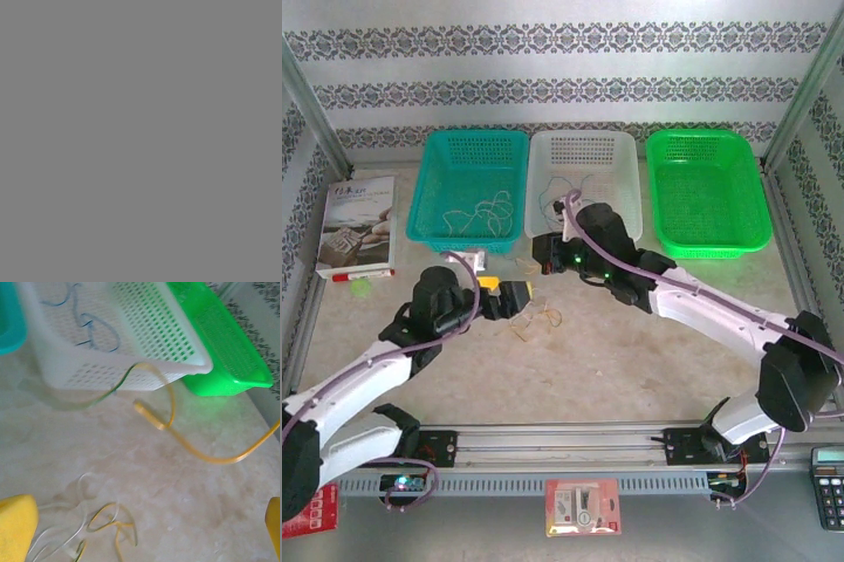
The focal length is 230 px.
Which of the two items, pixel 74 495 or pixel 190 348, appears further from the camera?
pixel 190 348

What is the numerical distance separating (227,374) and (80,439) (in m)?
0.275

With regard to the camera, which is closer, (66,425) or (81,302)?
(66,425)

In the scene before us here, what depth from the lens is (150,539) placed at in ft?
0.861

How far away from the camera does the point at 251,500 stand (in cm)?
40.7

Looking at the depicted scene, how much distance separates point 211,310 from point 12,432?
2.044 feet

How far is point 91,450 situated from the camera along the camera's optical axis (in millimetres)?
282

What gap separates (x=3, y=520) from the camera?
76 millimetres

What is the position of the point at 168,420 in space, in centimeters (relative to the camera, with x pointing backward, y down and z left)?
(-39.4, -0.3, -4.9)

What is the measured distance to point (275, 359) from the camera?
669 millimetres

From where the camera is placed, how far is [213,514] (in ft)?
1.107

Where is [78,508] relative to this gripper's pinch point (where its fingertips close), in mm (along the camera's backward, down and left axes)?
(-145, 55, 68)

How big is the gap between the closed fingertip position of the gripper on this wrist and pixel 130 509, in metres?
0.189

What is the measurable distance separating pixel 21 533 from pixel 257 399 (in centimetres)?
76.9

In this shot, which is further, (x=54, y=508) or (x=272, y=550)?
(x=272, y=550)

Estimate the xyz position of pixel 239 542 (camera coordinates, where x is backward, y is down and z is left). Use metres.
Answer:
(-0.337, 0.183, -0.151)

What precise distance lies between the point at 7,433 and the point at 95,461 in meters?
0.097

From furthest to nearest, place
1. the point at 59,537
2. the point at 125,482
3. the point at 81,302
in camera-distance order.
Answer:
1. the point at 81,302
2. the point at 125,482
3. the point at 59,537

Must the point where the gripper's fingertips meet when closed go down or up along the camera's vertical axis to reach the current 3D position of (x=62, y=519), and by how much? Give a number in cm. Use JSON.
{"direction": "down", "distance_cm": 6.0}

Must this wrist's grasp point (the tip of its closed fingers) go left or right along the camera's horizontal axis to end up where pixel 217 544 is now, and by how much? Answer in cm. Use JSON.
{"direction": "right", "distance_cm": 10.4}

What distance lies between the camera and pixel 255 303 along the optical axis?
69.2 centimetres

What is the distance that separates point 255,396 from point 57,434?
0.659 meters

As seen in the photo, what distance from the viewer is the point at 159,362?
0.879ft

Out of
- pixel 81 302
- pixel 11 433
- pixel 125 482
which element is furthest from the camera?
pixel 81 302

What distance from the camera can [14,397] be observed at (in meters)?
0.263

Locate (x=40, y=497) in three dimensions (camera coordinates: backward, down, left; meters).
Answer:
(-0.225, 0.073, 0.096)

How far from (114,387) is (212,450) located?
21.7cm
